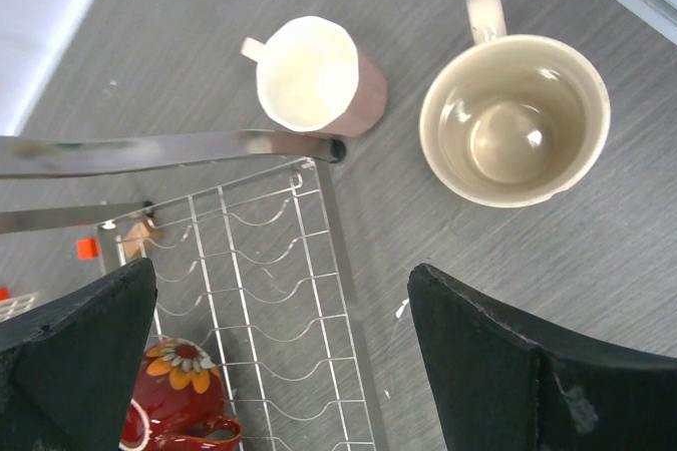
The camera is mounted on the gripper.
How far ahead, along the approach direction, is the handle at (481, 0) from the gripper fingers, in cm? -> 18.0 centimeters
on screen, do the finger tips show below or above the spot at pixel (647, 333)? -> above
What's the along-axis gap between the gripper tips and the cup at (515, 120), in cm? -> 20.2 centimeters
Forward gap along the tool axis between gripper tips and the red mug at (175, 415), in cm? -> 3.4 centimeters
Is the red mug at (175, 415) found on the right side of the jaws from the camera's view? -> nope
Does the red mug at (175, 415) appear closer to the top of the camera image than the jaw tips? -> nope
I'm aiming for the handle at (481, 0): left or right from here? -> right
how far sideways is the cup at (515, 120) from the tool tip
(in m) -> right by 0.187 meters
